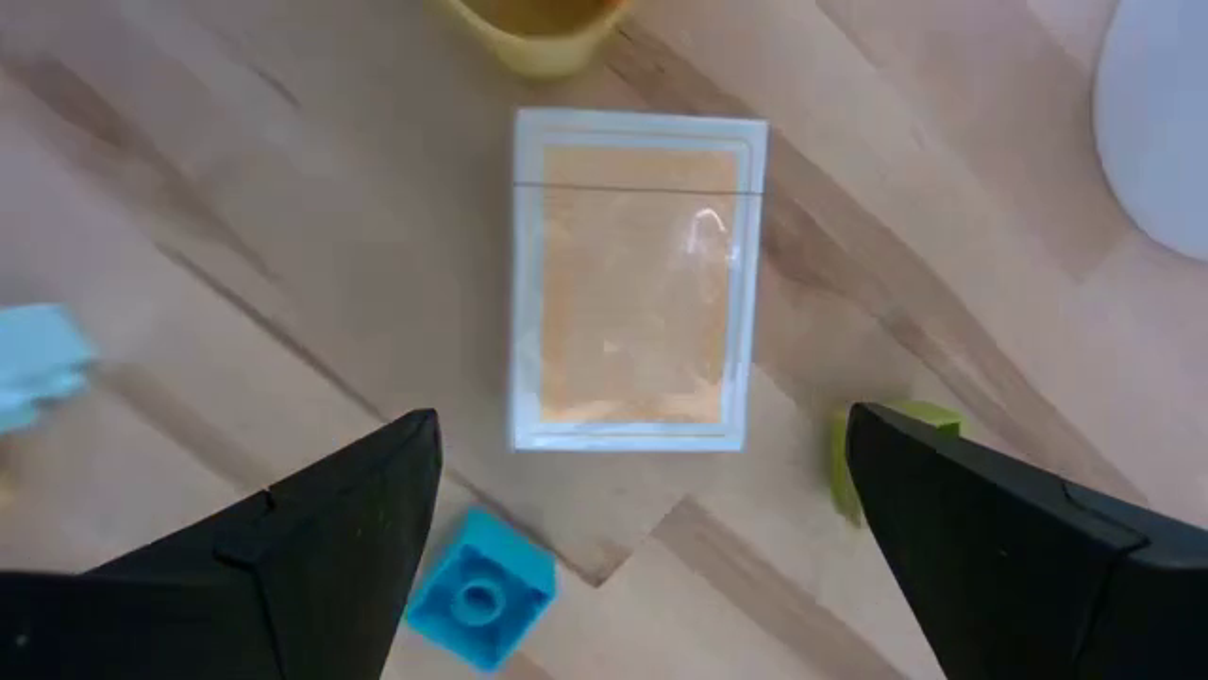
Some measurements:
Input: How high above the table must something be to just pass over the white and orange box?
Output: It reaches 0.8 inches.
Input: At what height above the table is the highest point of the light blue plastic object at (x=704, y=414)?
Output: Its top is 0.8 inches up.
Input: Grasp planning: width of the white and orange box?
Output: Maybe 2.5 inches.
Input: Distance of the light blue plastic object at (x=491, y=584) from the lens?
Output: The camera is 6.8 inches from the light blue plastic object at (x=491, y=584).
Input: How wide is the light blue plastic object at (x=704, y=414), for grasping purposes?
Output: Best guess: 2.6 inches.
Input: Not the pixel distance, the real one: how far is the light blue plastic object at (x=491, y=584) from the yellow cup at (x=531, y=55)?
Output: My estimate is 5.6 inches.
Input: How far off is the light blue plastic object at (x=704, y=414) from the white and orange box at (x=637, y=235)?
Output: Around 2.1 inches, point to point.
